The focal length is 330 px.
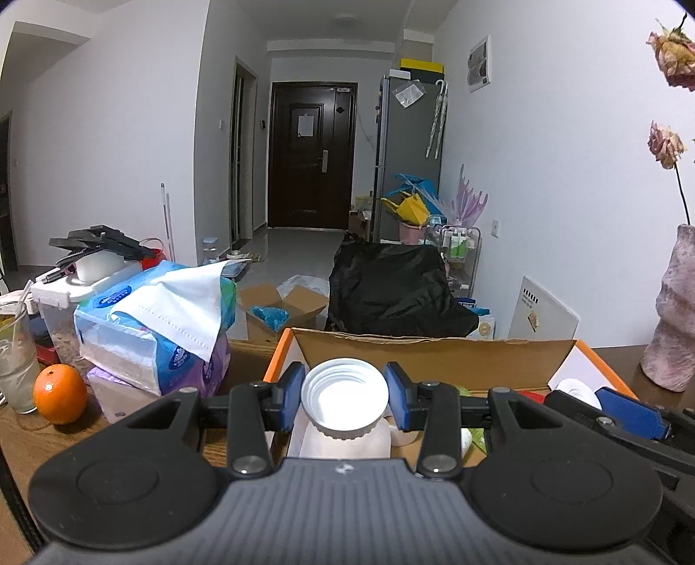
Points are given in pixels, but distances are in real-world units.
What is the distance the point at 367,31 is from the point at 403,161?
209.9 cm

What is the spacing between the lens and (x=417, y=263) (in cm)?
134.0

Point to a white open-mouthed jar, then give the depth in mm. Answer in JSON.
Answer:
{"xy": [344, 398], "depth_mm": 134}

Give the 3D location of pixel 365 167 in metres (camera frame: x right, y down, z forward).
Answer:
(0.262, -1.669, 4.203)

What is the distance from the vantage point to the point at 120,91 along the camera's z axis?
181.7 cm

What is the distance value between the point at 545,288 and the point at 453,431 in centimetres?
126.7

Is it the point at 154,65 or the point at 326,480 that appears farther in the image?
the point at 154,65

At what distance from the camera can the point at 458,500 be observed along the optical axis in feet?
0.156

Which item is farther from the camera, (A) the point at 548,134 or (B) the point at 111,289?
(A) the point at 548,134

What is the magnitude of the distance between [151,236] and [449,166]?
246.5cm

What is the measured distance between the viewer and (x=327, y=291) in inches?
78.96

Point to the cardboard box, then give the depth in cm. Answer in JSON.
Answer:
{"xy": [435, 354], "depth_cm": 31.0}

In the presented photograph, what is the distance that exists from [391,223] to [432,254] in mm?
1448

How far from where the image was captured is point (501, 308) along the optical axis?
147.1 centimetres

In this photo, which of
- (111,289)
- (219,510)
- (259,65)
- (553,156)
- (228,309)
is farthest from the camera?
(259,65)

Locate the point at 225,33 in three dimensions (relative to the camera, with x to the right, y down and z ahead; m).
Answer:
(-1.083, -2.300, 2.088)

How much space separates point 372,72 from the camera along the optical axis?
365.6 cm

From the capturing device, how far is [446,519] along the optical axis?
4.3 centimetres

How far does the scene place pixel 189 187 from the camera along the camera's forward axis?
2.183 metres
